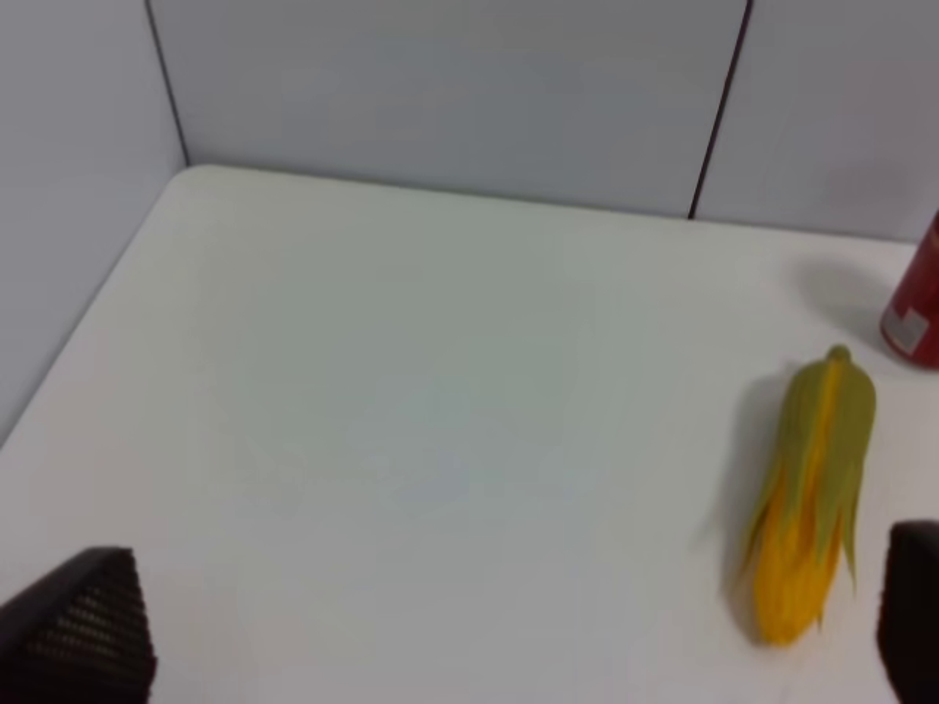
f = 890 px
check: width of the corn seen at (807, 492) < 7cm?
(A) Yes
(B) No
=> A
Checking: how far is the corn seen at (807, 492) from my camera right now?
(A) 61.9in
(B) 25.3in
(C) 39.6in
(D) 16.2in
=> D
